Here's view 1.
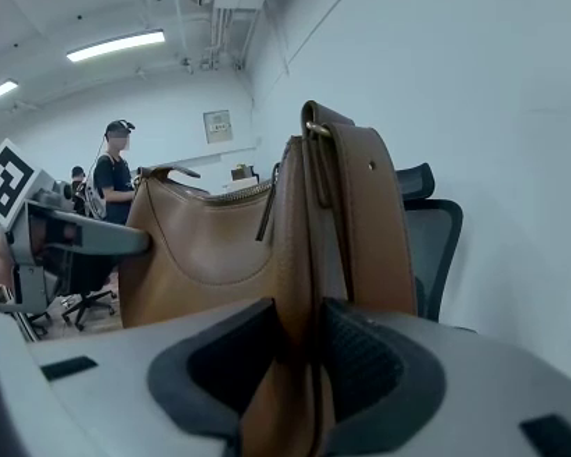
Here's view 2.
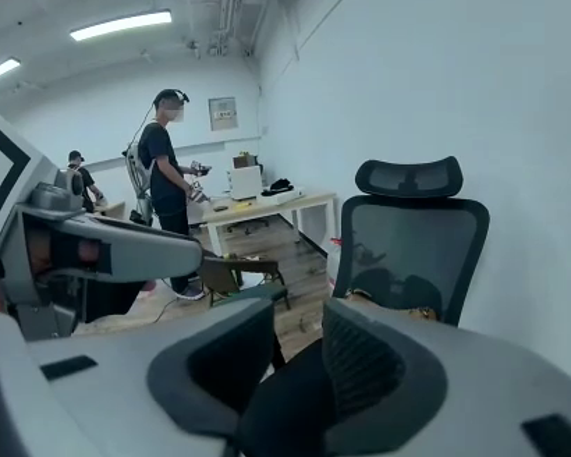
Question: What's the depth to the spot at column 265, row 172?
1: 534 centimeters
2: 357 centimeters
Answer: 2

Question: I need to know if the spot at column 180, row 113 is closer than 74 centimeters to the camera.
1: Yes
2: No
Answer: 2

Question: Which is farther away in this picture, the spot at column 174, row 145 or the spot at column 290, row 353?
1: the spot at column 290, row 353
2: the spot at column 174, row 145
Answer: 2

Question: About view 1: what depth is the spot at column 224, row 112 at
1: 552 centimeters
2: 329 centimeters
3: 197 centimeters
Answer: 2

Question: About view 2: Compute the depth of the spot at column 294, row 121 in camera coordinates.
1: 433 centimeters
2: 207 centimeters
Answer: 2

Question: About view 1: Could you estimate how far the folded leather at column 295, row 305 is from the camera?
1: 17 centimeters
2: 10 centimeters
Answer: 2

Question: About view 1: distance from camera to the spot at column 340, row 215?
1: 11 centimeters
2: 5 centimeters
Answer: 1

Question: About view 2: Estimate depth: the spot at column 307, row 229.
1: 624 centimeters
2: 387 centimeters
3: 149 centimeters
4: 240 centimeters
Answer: 4

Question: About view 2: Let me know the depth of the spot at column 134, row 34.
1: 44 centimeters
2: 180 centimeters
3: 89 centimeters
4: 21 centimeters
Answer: 2

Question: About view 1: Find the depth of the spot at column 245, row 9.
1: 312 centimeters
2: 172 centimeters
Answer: 2

